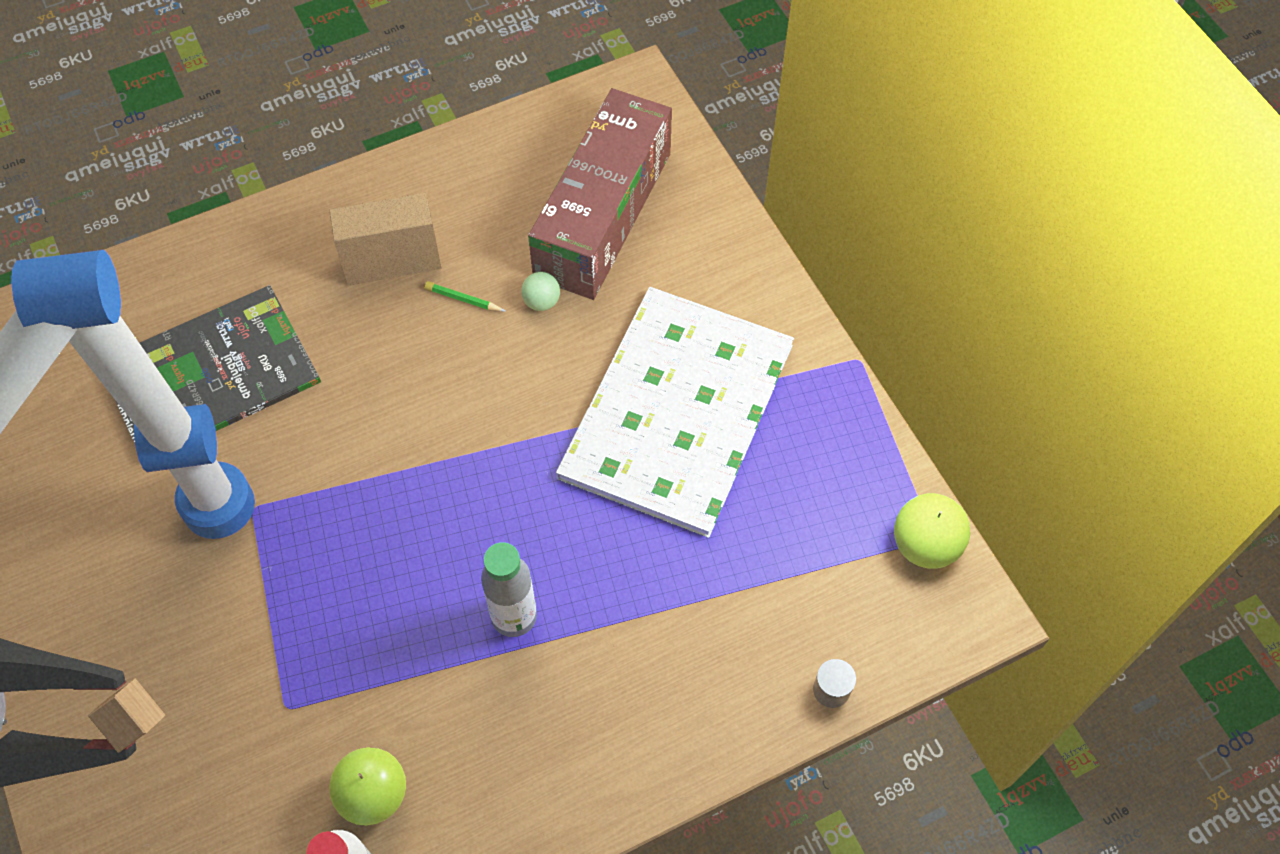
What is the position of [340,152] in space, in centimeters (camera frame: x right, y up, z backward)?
(-57.8, 53.0, -269.0)

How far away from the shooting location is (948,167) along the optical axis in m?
1.497

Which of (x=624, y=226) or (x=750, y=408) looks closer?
(x=750, y=408)

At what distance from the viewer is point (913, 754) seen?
214.4 cm

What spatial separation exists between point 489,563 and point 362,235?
16.11 inches

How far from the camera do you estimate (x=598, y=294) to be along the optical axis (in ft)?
4.780

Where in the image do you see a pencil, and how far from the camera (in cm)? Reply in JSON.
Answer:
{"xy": [461, 296], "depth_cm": 144.4}

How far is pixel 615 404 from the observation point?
4.513 ft

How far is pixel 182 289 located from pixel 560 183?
1.353ft

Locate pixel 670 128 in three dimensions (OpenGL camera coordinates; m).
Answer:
(0.033, 0.322, -1.501)

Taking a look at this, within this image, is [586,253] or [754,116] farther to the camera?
[754,116]

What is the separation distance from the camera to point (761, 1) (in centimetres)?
288.0

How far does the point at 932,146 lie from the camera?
4.958 ft

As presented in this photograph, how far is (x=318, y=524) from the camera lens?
1.330 m

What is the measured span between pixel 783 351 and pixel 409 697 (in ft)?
1.638

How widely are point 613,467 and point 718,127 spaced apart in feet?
5.004

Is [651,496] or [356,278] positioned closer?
[651,496]

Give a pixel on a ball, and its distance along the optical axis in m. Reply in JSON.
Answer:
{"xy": [540, 291], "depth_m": 1.415}

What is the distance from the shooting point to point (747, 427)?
1.364 meters
